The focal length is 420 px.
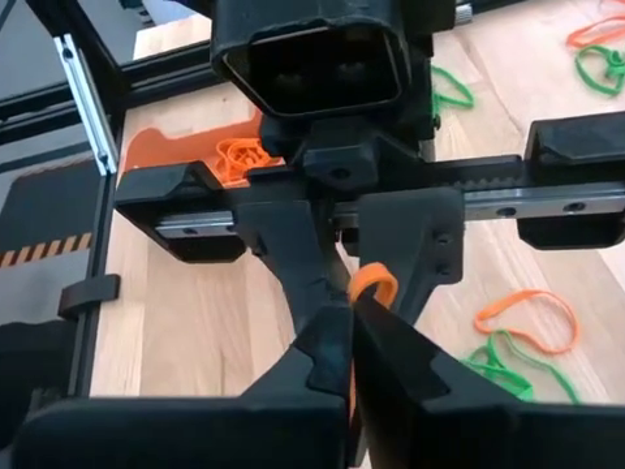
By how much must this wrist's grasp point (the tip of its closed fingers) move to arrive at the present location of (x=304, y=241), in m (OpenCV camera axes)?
(-0.014, -0.017, 0.029)

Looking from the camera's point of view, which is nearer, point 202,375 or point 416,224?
point 416,224

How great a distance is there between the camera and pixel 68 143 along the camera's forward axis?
184.8 centimetres

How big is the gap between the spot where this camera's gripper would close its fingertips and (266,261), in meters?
0.050

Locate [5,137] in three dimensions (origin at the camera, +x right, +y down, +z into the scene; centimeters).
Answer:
(-39.7, -12.6, 54.5)

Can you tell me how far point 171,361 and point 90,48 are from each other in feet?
1.184

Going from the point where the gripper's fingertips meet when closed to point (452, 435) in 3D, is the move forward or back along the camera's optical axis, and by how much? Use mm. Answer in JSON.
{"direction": "back", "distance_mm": 60}

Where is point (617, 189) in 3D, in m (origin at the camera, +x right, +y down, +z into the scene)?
(0.091, -0.013, 0.125)

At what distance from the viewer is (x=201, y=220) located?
0.550ft

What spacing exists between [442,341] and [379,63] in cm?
24.0

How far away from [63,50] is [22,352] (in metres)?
0.415

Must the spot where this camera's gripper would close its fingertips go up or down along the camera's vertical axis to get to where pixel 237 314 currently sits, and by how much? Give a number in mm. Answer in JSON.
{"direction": "down", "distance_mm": 48}

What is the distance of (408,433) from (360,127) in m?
0.102

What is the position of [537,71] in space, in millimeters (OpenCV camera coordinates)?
(236, -172, 441)

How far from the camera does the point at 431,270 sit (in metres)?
0.146

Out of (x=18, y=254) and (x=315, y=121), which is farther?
(x=18, y=254)

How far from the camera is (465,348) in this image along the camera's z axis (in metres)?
0.303

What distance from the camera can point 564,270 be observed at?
320 millimetres

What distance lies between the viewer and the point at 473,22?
50.6cm

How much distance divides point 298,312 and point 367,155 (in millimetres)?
54

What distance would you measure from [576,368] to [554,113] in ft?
0.812

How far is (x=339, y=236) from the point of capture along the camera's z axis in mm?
162

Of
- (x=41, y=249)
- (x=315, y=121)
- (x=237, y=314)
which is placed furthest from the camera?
(x=41, y=249)

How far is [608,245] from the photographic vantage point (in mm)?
151

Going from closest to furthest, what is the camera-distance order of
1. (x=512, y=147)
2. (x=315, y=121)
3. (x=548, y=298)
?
(x=315, y=121) → (x=548, y=298) → (x=512, y=147)

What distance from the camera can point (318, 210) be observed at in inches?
5.73

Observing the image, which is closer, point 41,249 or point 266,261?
point 266,261
